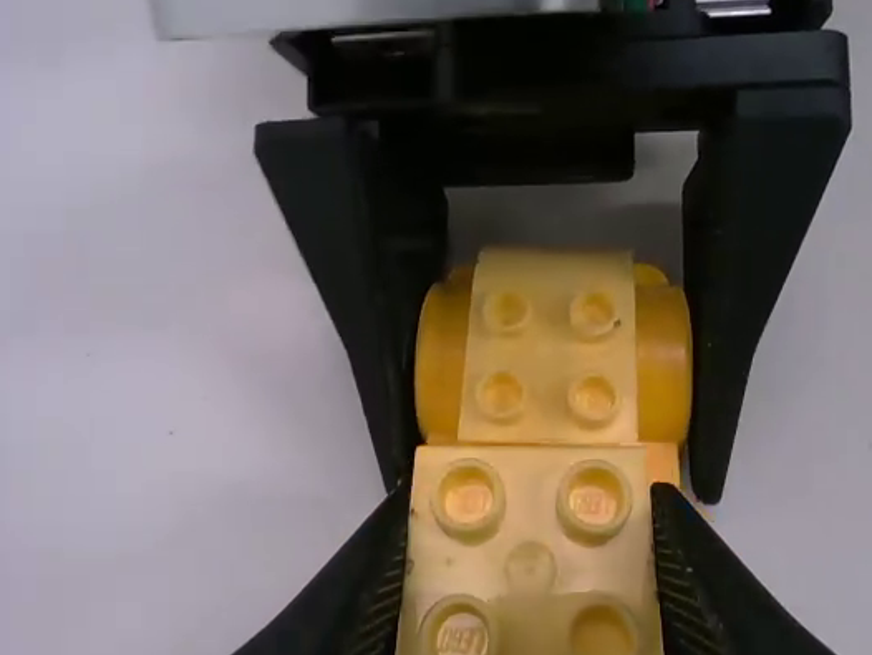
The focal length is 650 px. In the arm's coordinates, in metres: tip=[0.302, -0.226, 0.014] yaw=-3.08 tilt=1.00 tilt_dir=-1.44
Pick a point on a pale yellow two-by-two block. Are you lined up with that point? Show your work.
Pale yellow two-by-two block: at (531, 569)
Going straight down, the gripper lands at: (531, 524)
Gap right in the picture ≈ 0.002 m
Gap up in the picture ≈ -0.007 m
Picture right, in the arm's axes = (cos(yaw), sin(yaw)) = (cos(-3.08), sin(-3.08)) = (-0.998, -0.062)
Picture up, in the arm's axes = (-sin(yaw), cos(yaw)) = (0.062, -0.998)
Move = gap right * picture right + gap up * picture up = 0.002 * (-0.998, -0.062) + (-0.007) * (0.062, -0.998) = (-0.002, 0.007) m
New position = tip + move = (0.302, -0.226) + (-0.002, 0.007) = (0.300, -0.219) m
Distance to move = sqrt((-0.002)^2 + 0.007^2) = 0.007 m
Lined up (within 0.02 m)? 0.007 < 0.02, so yes
